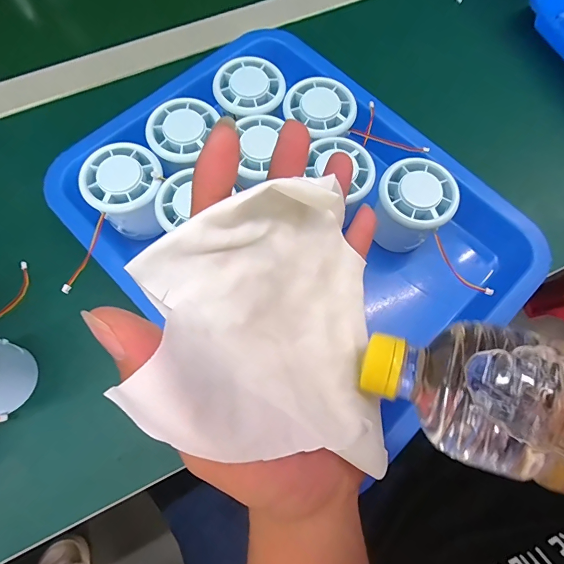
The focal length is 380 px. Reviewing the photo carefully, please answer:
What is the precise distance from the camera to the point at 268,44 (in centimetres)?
35.1

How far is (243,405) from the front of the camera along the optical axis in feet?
0.47

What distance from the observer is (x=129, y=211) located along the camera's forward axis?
0.879 ft

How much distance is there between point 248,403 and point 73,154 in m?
0.27

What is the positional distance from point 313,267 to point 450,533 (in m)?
0.21

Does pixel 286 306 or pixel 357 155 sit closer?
pixel 286 306

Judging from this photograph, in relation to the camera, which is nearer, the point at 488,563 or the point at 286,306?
the point at 286,306

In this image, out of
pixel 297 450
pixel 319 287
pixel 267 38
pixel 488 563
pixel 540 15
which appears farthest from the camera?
pixel 540 15

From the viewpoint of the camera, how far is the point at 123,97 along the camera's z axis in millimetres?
380

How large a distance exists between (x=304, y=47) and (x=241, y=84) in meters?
0.09

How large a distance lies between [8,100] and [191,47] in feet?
0.59

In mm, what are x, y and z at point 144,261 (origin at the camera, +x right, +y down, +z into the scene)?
(-53, -8, 148)

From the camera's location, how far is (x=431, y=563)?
24.2 cm

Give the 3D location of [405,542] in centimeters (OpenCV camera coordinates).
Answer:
(8.1, 17.1, 25.0)

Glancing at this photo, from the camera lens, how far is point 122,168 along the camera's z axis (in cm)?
27.3

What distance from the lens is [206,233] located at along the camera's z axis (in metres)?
0.16

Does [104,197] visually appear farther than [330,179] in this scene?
Yes

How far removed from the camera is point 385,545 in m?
0.25

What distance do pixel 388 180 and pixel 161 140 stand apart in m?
0.17

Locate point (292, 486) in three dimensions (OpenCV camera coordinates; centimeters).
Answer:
(0.4, 7.7, 14.5)

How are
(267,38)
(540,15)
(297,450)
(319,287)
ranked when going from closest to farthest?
(297,450) < (319,287) < (267,38) < (540,15)

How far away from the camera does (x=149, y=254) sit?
14.8 cm

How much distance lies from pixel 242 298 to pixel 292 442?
0.206 feet
